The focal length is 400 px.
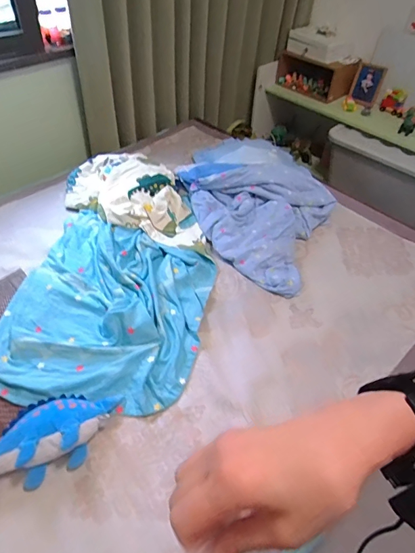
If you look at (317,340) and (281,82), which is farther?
(281,82)

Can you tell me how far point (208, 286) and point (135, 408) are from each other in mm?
414

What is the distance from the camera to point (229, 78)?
2.00m

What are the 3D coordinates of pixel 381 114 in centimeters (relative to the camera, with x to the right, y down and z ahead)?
(91.5, -85.5, 205.8)

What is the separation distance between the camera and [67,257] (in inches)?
49.08

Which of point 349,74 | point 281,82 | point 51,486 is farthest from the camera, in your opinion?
point 281,82

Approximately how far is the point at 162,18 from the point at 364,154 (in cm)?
113.5

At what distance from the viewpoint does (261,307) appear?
46.65 inches

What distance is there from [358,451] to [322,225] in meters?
1.25

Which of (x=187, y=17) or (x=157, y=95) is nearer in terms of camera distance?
(x=187, y=17)

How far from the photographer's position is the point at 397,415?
27.1cm

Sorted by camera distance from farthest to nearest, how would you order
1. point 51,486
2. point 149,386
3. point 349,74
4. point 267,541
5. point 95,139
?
point 349,74 > point 95,139 > point 149,386 > point 51,486 > point 267,541

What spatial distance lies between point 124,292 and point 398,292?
0.84 m

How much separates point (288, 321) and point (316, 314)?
88 mm

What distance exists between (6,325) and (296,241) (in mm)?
945

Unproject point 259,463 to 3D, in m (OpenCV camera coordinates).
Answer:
(0.031, 0.111, 0.241)

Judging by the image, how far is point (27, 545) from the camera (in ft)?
2.57

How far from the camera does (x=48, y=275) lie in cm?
119.9

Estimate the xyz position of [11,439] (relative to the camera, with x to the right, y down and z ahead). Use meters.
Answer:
(-0.413, 0.342, 0.839)

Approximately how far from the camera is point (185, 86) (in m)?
1.84

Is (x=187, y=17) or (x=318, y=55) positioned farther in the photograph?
(x=318, y=55)

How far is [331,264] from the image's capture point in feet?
4.27

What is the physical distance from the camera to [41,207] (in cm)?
148.2
